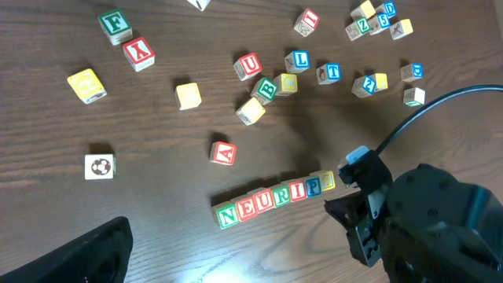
<question>Sweeping the yellow cube near (187, 95) farther from the blue-faced cube near (297, 63): fingers go on which side of the yellow cube near (187, 95), right or left, in the camera view?</question>
<answer>Right.</answer>
<question>Tap the yellow cube near (187, 95) on its side farthest from the blue-faced cube near (297, 63). Does it scoot left or right as the camera sees it?</question>
<answer>Right.</answer>
